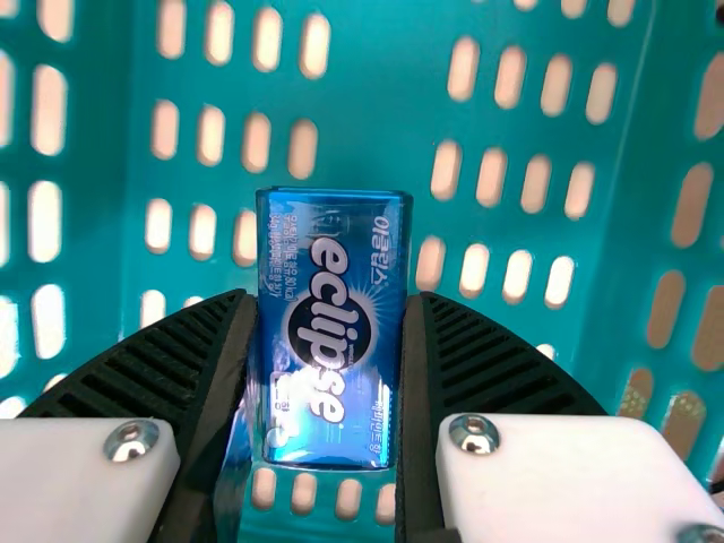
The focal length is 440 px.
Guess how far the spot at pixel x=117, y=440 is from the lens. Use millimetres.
64
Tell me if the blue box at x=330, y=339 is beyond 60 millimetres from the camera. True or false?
True
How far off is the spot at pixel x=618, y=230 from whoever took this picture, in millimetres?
170
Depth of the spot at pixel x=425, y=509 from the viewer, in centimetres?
6.1
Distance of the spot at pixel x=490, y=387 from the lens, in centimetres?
8.6
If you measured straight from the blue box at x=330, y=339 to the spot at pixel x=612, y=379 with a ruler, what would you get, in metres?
0.117
